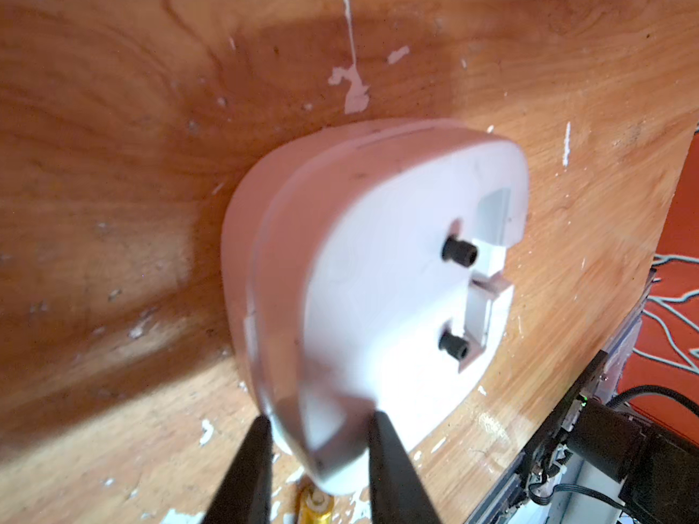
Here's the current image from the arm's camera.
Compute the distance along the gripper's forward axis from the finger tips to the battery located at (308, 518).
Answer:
around 0.018 m
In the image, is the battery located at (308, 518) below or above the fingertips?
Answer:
below
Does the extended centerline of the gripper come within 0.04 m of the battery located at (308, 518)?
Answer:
no
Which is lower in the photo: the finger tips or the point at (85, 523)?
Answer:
the point at (85, 523)
